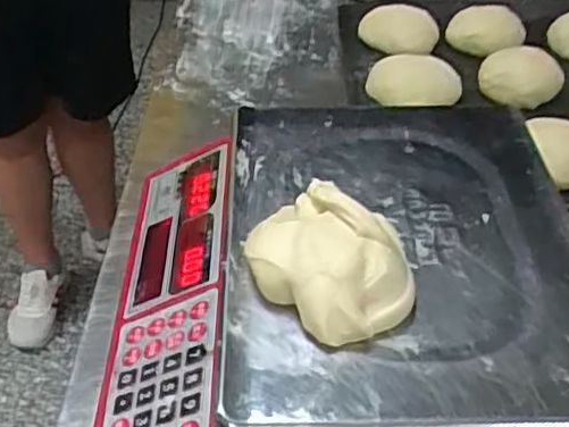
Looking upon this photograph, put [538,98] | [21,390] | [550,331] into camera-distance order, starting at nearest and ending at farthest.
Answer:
[550,331]
[538,98]
[21,390]

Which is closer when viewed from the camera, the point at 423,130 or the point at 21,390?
the point at 423,130

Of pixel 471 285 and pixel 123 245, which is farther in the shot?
pixel 123 245

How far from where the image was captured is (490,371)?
393 millimetres

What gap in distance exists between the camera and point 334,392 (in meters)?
0.381

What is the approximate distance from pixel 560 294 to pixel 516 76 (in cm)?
46.5

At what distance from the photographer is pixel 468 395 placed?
381 mm

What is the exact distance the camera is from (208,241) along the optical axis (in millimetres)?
518

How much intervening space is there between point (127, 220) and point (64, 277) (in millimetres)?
1055

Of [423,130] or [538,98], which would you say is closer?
[423,130]

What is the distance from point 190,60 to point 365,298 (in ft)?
1.848

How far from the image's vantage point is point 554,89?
843mm

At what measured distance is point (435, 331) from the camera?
1.356 ft

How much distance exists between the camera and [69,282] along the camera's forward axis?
65.11 inches

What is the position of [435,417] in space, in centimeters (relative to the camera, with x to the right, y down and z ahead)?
(7.7, 10.4, 37.1)

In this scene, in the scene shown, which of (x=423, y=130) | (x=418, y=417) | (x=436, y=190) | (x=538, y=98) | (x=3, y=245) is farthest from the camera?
(x=3, y=245)

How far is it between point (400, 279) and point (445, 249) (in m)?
0.069

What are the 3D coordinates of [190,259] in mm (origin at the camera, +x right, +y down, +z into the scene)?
(-67, 33, 513)

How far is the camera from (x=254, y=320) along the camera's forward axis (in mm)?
413

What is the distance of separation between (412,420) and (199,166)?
0.997 ft

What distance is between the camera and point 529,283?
1.466 ft

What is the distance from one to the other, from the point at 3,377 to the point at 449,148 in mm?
1181

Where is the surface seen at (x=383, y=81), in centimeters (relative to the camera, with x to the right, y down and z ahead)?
(11.4, -15.3, 84.0)
